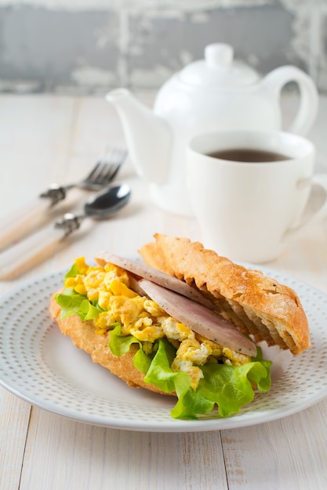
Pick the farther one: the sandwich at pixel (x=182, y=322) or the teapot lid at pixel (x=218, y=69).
The teapot lid, by depth.
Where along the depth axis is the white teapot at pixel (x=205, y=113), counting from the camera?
Depth: 0.958 meters.
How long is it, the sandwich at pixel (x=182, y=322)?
My estimate is 0.163 meters.
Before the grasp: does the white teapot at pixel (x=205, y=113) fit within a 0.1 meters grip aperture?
no
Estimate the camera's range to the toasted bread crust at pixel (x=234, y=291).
About 0.661 meters.
